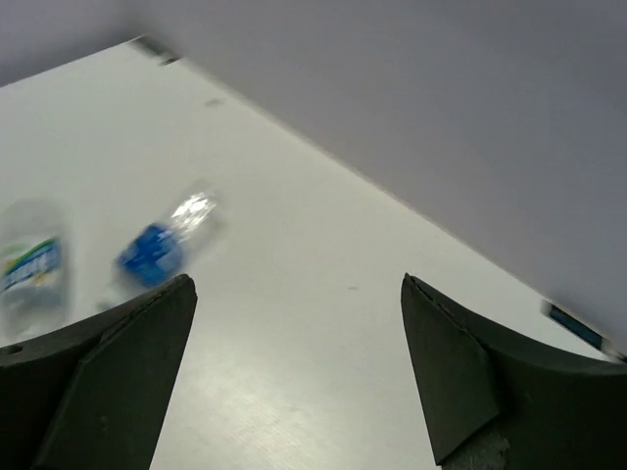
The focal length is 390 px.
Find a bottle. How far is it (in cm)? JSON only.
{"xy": [170, 242], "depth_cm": 50.2}
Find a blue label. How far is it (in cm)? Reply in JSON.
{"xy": [153, 257], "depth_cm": 48.8}
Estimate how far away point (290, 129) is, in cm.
76.1
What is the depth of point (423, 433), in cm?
48.0
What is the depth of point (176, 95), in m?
0.752
